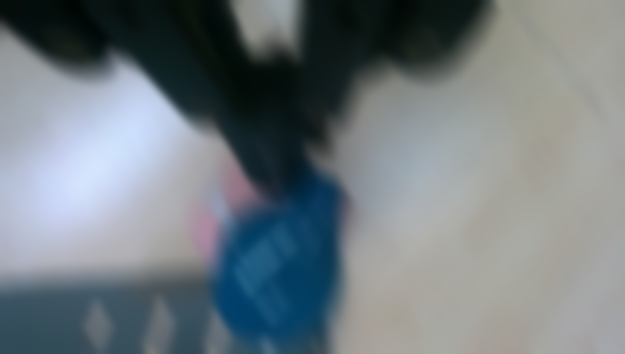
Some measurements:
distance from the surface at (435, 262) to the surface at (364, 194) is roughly 80 mm
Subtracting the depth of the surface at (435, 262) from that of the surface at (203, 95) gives -181 mm.
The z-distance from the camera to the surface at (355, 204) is 236 mm.
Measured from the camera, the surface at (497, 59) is 241 mm away.
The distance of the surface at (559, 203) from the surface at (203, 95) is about 299 mm.
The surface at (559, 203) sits 260 mm from the camera.
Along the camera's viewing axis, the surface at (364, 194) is 236 mm out.
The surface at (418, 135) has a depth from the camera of 237 mm.
